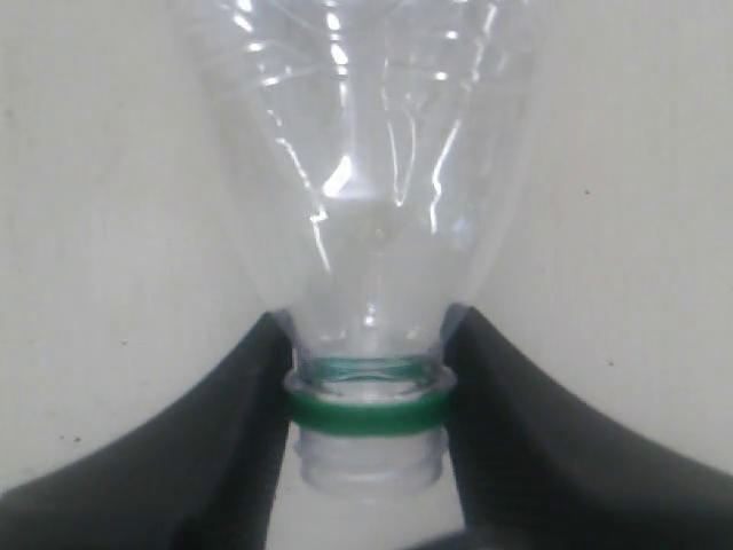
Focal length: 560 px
In three-dimensional space, how far apart are the bottle @ (367, 172) and the surface at (229, 297), in cm? Answer in JSON.

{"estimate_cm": 4.6}

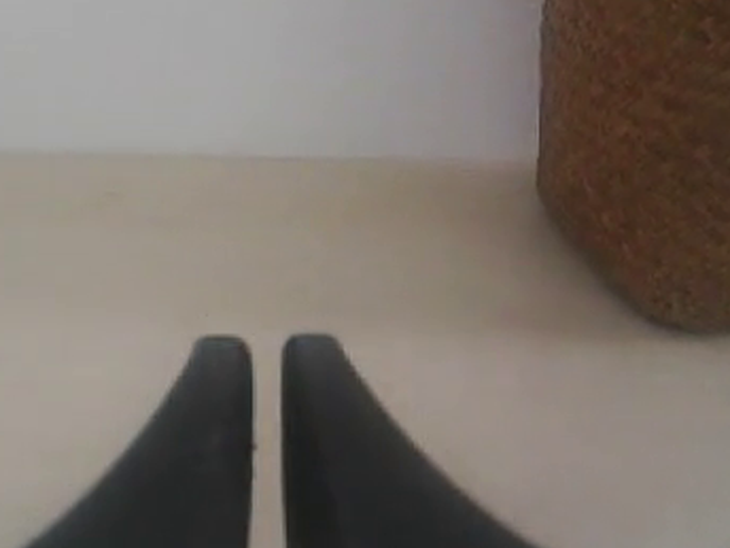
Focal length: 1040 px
In three-dimensional space, how far apart are the surface at (332, 546) and the surface at (391, 251), in cm? Answer in JSON.

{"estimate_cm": 52.1}

